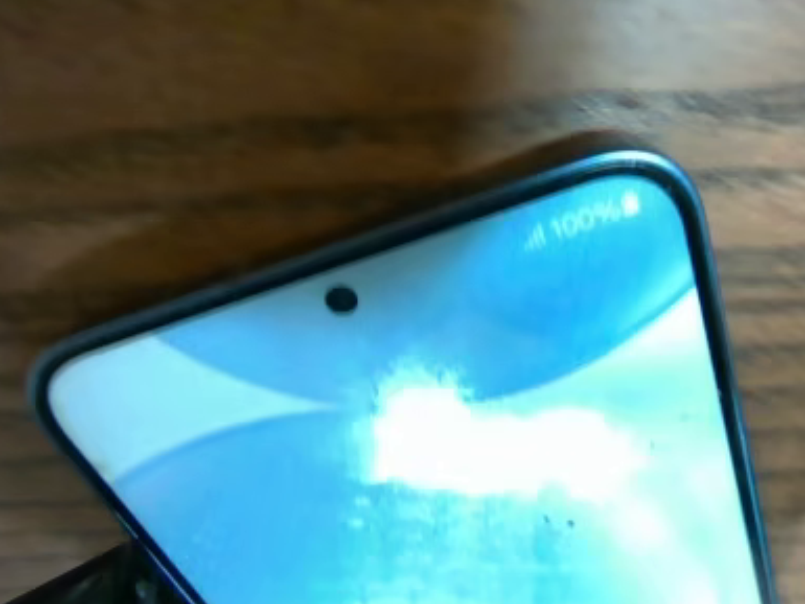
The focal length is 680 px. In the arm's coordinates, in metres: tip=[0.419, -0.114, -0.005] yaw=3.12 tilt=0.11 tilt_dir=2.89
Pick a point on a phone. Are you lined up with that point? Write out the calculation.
Phone: at (444, 479)
Going straight down, the gripper lands at: (498, 572)
Offset right in the picture: about -0.007 m
Offset up in the picture: about 0.019 m
Picture right, in the arm's axes = (cos(yaw), sin(yaw)) = (cos(3.12), sin(3.12)) = (-1.000, 0.022)
Picture up, in the arm's axes = (-sin(yaw), cos(yaw)) = (-0.022, -1.000)
Move = offset right * picture right + offset up * picture up = -0.007 * (-1.000, 0.022) + 0.019 * (-0.022, -1.000) = (0.007, -0.019) m
New position = tip + move = (0.419, -0.114) + (0.007, -0.019) = (0.426, -0.133) m
Length of the move = sqrt(0.007^2 + (-0.019)^2) = 0.02025 m
Lined up (within 0.02 m)? 0.02025 >= 0.02, so no
